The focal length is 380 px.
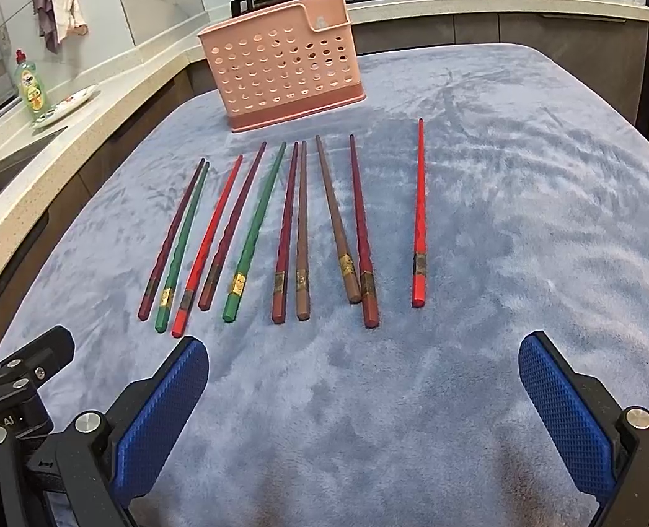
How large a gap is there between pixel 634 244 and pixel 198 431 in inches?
12.00

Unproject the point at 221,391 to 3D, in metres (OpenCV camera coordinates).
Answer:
(-0.062, 0.077, 0.216)

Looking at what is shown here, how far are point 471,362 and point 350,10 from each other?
848 mm

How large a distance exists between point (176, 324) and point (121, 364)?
56mm

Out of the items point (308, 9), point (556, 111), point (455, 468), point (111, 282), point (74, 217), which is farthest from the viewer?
point (74, 217)

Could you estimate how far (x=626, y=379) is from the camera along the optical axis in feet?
0.487

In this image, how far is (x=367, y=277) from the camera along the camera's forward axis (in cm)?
24.5

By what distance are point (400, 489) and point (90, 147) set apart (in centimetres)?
61.7

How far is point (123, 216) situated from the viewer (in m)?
0.400

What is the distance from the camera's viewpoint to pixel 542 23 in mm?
716

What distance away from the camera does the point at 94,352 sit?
0.263 meters

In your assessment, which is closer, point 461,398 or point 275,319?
point 461,398

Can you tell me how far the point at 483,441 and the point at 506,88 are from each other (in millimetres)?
424

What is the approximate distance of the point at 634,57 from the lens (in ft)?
2.368

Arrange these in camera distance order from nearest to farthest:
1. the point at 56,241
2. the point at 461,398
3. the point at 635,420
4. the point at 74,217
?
the point at 635,420, the point at 461,398, the point at 56,241, the point at 74,217

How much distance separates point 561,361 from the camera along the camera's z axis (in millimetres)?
87

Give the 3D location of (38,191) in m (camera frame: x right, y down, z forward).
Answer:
(-0.392, -0.085, 0.407)

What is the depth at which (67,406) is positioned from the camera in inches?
9.05

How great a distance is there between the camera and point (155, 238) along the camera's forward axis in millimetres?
350

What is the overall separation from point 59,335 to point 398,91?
456 mm

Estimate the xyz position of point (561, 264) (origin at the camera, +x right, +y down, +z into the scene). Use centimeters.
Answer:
(14.9, 0.3, 21.1)

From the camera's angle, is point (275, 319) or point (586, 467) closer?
point (586, 467)

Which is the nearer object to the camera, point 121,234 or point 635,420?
point 635,420
